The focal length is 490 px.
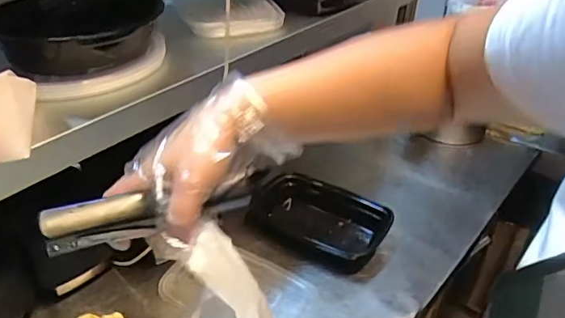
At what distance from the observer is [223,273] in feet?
1.287

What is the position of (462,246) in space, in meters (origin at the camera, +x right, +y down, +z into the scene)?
(0.272, 0.134, 0.793)

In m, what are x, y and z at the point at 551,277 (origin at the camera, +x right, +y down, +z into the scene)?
(0.132, 0.059, 0.263)

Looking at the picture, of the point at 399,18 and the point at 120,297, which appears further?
the point at 399,18

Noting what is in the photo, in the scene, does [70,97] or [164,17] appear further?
[164,17]

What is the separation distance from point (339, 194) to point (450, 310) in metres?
0.763

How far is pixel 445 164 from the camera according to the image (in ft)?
3.054

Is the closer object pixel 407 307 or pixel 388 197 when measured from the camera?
pixel 407 307

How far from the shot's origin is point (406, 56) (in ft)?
1.369

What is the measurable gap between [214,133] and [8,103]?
22.9cm

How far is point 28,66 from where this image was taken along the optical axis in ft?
1.886

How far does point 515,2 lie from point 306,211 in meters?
0.524

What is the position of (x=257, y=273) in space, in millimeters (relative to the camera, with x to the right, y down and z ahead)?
(-38, 166, 711)

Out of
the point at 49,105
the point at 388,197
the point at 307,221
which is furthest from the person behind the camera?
the point at 388,197

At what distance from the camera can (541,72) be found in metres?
0.336

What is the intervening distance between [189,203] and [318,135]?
13.0 centimetres

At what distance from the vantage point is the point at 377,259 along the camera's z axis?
2.501 feet

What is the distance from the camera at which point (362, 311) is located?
67.7cm

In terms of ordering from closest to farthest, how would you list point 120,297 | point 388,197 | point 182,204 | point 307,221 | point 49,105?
1. point 182,204
2. point 49,105
3. point 120,297
4. point 307,221
5. point 388,197

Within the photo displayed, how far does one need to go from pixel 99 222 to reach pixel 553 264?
278 millimetres

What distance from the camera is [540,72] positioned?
0.337m

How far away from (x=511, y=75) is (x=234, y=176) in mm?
208

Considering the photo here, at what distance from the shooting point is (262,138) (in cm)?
37.6
